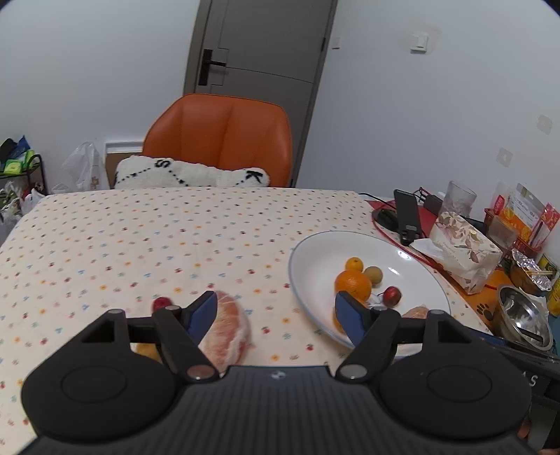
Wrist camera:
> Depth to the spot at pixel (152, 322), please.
8.8 cm
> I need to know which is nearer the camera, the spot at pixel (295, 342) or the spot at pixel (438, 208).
the spot at pixel (295, 342)
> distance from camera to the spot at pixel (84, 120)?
117.2 cm
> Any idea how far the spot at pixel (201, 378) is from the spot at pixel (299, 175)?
191.8 cm
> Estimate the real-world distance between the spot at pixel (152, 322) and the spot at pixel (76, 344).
3.4 cm
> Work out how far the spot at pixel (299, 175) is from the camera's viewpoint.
190.7 cm
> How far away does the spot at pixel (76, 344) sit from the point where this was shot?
5.8 cm
